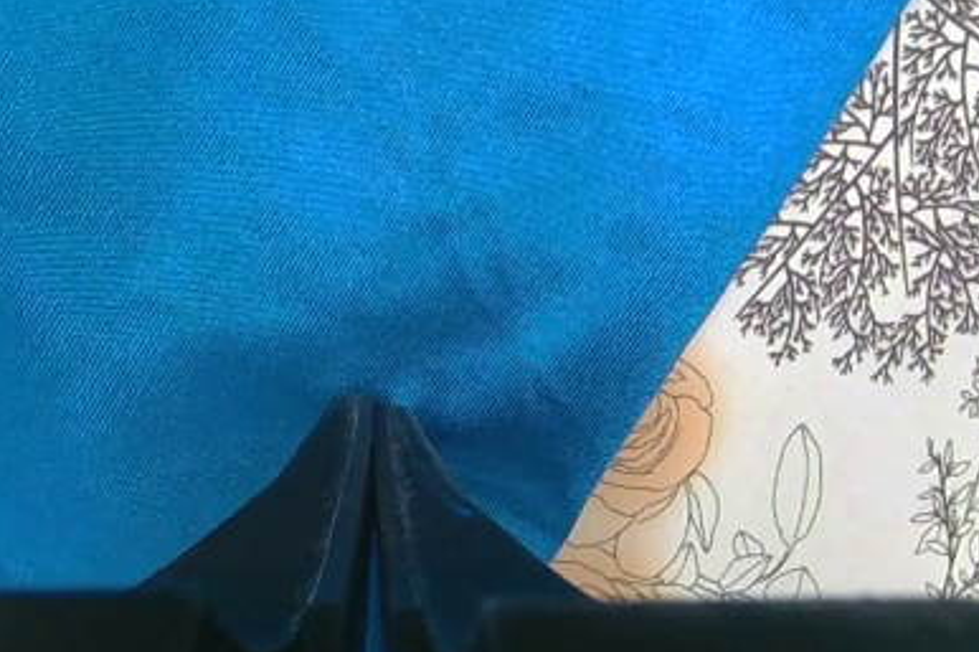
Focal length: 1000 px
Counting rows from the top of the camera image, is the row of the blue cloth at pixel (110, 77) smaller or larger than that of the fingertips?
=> smaller
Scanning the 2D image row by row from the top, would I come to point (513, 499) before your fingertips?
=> no
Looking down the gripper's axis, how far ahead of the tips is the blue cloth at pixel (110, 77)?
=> about 2.8 centimeters
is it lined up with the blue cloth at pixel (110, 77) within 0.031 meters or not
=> no
